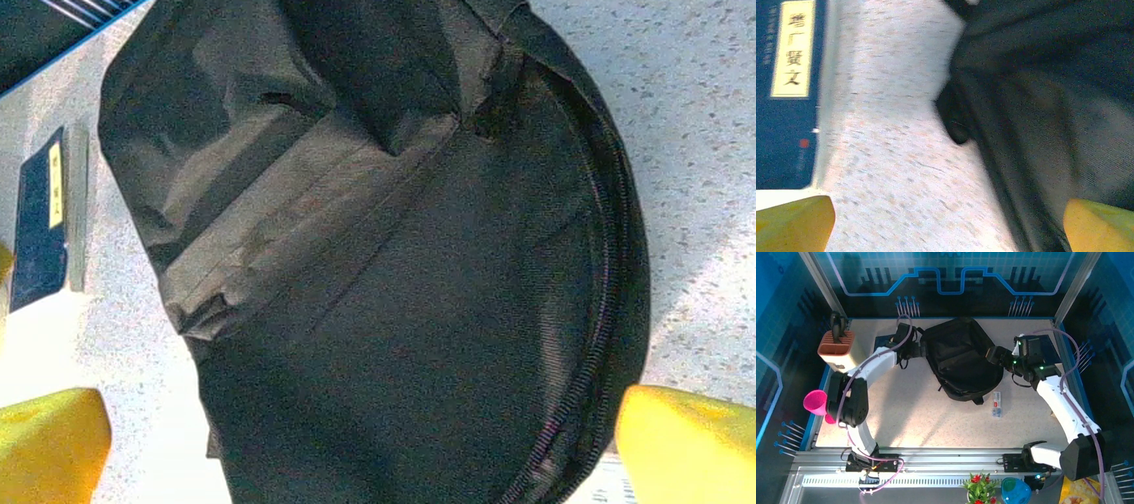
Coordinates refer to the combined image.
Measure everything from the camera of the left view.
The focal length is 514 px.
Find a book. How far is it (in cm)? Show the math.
Position in the image: (45, 220)
Opposite edges: (46, 297), (55, 130)
Apparent size = √((55 − 46)² + (297 − 130)²) = 167 px
Physical size ≈ 18.6 cm
Depth = focal length × physical size ÷ apparent size = 514 × 18.6 ÷ 167 = 57.2 cm
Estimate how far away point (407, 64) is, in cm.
27.9
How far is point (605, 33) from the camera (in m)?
0.29
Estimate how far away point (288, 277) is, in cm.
32.8
